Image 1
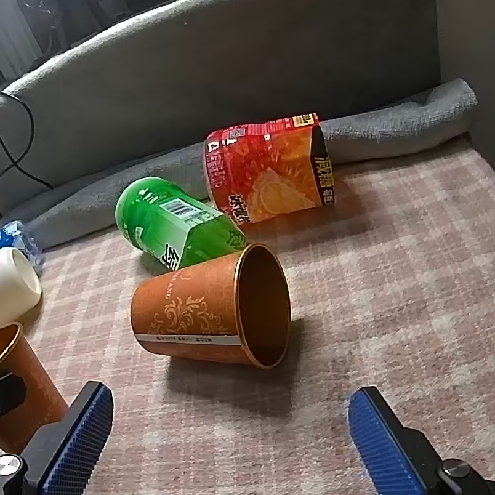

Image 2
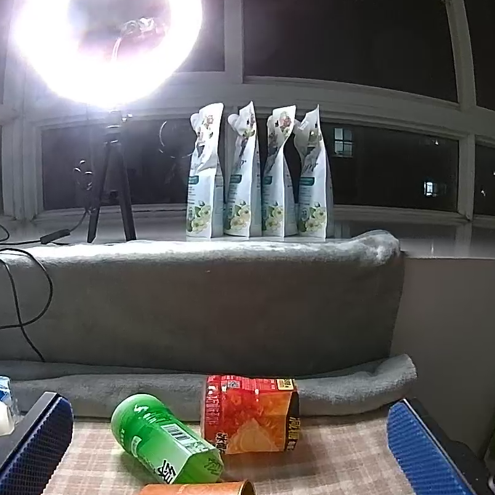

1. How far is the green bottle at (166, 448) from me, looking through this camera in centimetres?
The green bottle at (166, 448) has a depth from the camera of 31.7 centimeters.
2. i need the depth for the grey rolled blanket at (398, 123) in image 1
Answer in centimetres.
Judging by eye, the grey rolled blanket at (398, 123) in image 1 is 30.7 centimeters from the camera.
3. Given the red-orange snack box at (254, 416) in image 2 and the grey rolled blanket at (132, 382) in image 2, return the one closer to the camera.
Of the red-orange snack box at (254, 416) in image 2 and the grey rolled blanket at (132, 382) in image 2, the lower depth value goes to the red-orange snack box.
